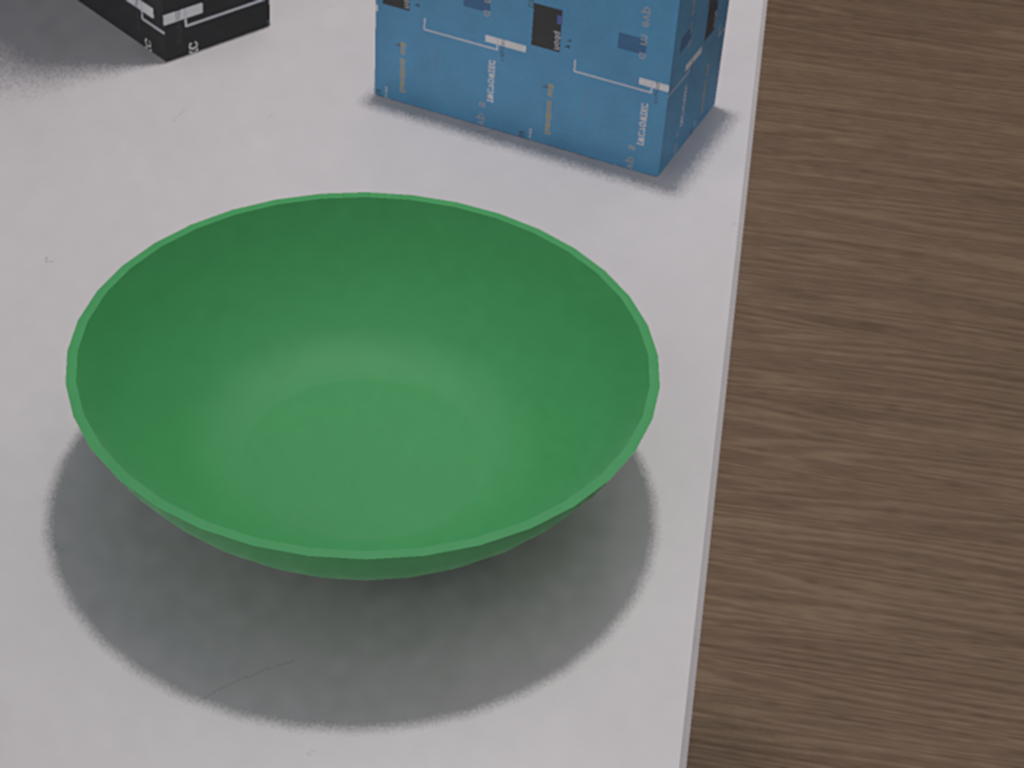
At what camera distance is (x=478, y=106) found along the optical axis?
0.739m

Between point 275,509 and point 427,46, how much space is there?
0.803 feet

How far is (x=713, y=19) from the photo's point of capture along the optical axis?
72.5cm

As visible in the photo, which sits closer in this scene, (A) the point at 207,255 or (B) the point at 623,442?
(B) the point at 623,442

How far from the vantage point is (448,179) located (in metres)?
0.713

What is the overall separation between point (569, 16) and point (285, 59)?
0.456 feet

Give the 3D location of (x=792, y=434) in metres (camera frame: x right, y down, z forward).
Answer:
(0.289, 0.052, 1.949)

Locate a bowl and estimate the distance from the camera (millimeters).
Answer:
(362, 382), 609 millimeters

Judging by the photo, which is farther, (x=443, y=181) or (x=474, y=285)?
(x=443, y=181)

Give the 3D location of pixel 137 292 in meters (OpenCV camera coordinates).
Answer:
(-0.116, -0.028, 0.584)

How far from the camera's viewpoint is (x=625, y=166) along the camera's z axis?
0.725 m

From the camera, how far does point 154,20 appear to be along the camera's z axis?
2.501 feet

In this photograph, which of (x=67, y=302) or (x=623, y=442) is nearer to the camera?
(x=623, y=442)

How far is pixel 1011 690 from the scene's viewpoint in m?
1.687

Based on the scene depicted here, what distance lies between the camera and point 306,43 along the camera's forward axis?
789mm

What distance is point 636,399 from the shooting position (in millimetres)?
557

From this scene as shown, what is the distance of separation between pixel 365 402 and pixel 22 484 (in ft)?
0.356

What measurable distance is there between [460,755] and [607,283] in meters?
0.166
